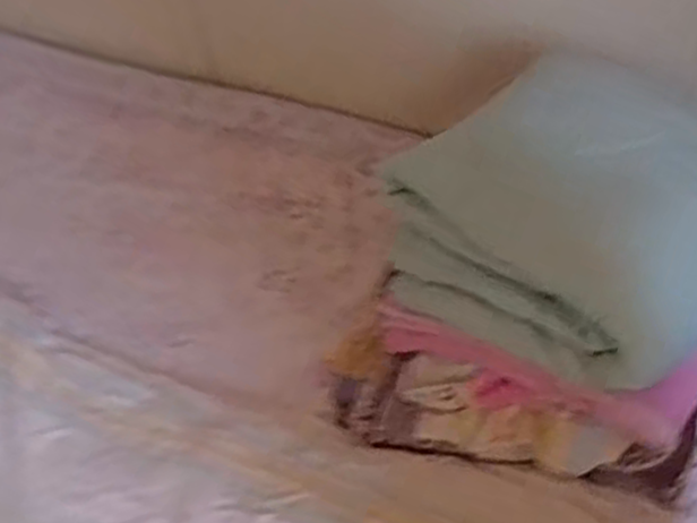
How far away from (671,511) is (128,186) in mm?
973

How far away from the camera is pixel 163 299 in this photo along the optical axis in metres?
1.36

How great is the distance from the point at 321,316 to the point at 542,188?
433mm

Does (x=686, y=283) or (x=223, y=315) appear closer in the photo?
(x=686, y=283)

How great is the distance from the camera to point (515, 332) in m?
0.96

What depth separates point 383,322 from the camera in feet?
3.72

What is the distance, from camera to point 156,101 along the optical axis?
5.264 feet

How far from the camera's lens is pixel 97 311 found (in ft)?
4.49

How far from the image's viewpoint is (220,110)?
153.4 cm

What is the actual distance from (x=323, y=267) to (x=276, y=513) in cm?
41.0

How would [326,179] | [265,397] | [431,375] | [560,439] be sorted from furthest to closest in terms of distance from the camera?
[326,179]
[265,397]
[431,375]
[560,439]

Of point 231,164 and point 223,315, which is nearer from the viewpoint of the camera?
point 223,315

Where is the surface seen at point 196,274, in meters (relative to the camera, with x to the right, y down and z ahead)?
(-0.210, 0.021, 1.373)

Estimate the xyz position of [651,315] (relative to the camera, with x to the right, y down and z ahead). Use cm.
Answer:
(33.9, 5.9, 95.7)

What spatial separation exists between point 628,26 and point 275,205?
0.71 m

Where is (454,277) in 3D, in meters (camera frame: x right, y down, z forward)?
(0.121, 0.018, 1.011)

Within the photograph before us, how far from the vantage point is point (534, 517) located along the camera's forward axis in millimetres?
973

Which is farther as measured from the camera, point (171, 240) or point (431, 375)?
point (171, 240)

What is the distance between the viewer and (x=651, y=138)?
0.96 metres

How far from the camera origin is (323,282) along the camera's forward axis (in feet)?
4.33

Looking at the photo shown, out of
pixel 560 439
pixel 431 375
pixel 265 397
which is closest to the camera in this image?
pixel 560 439

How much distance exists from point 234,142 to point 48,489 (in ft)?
2.02

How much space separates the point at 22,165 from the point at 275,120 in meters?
0.41
